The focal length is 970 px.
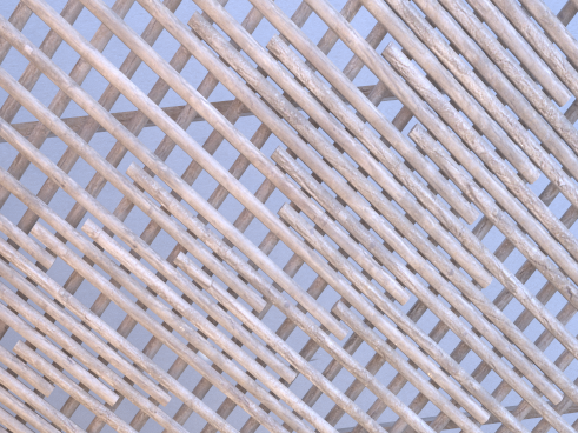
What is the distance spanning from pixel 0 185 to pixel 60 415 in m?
0.52

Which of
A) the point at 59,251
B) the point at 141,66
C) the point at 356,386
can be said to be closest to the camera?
the point at 59,251

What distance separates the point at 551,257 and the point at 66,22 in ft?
4.04

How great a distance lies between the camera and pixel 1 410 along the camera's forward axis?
2.38 m

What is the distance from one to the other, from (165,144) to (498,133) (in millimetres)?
771

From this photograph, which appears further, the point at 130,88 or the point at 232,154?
the point at 232,154

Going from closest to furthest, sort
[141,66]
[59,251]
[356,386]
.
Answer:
1. [59,251]
2. [356,386]
3. [141,66]

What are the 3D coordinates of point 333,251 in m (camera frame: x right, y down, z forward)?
(0.11, 0.08, 2.53)

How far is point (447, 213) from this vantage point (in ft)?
8.46

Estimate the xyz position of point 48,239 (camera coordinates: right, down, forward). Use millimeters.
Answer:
(-548, 43, 2417)

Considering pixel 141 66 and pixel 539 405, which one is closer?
pixel 539 405

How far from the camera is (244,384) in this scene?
8.15 feet

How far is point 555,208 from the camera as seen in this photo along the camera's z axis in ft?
12.5

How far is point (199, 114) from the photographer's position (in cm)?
251

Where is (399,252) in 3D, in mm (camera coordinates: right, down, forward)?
(266, 82, 2563)

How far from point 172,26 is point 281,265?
4.57 feet

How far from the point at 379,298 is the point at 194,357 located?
471mm

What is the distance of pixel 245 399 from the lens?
2.48 m

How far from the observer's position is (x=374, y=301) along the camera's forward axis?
8.36ft

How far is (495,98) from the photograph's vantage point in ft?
8.56

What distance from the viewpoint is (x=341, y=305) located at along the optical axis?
2.53 m

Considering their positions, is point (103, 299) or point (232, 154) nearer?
point (103, 299)

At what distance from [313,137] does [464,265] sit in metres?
0.47
